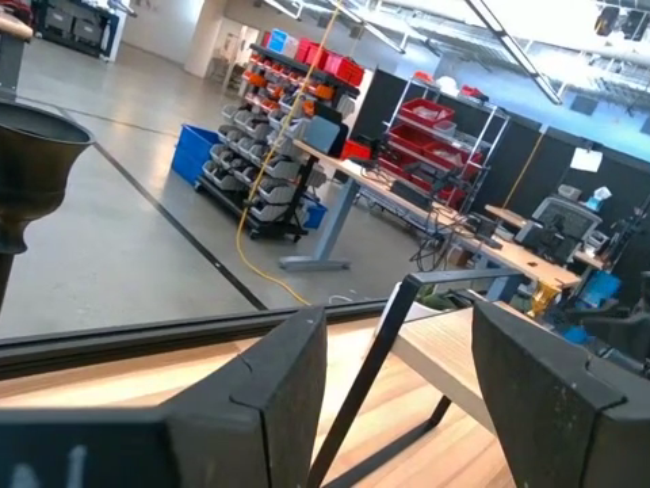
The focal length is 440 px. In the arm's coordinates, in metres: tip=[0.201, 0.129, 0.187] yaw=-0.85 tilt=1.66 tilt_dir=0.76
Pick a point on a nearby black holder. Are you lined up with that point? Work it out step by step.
Nearby black holder: at (7, 204)
Where the gripper would land if lowered straight down: below the image
Gap right in the image ≈ -0.117 m
Gap up in the image ≈ 0.029 m
Image right, in the arm's axes = (cos(yaw), sin(yaw)) = (cos(-0.85), sin(-0.85)) = (0.660, -0.751)
Image up, in the arm's axes = (-sin(yaw), cos(yaw)) = (0.751, 0.660)
Move = gap right × image right + gap up × image up = -0.117 × (0.660, -0.751) + 0.029 × (0.751, 0.660) = (-0.055, 0.107) m
New position = tip + move = (0.201, 0.129) + (-0.055, 0.107) = (0.146, 0.236) m
Distance to move = √((-0.055)² + 0.107²) = 0.120 m
Lined up (within 0.02 m)? 0.120 ≥ 0.02, so no
